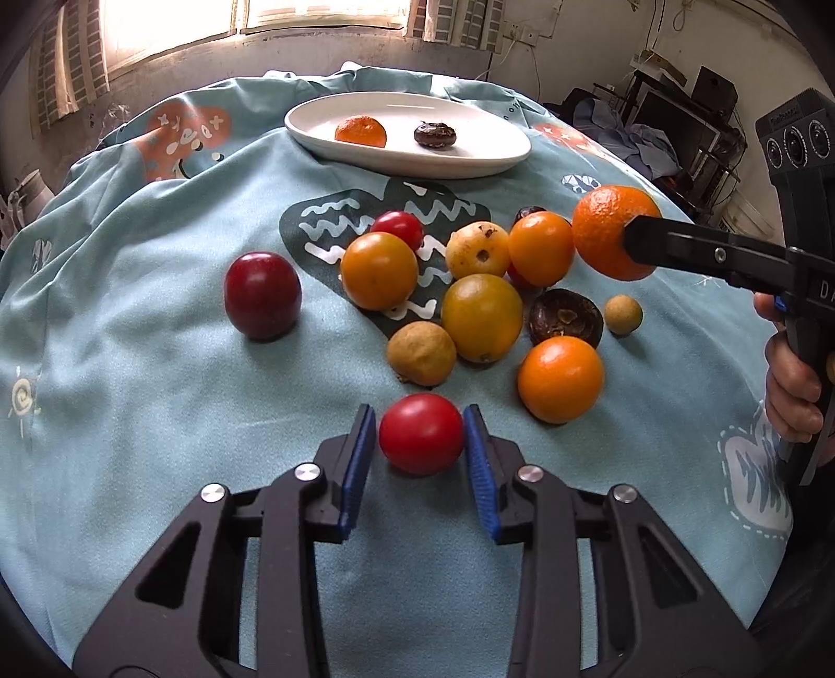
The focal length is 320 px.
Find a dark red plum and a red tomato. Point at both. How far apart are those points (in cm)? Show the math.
Dark red plum: at (262, 295), depth ≈ 12.4 cm
Red tomato: at (421, 433), depth ≈ 10.3 cm
Difference in the image plane ≈ 8.3 cm
Depth difference = 12.4 − 10.3 = 2.1 cm
Total distance = √(difference in the image plane² + depth difference²) = √(8.3² + 2.1²) = 8.6 cm
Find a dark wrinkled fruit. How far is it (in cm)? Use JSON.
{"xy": [434, 134], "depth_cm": 27.1}
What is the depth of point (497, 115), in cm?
41.4
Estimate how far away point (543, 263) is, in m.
0.146
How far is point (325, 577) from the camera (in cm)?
8.5
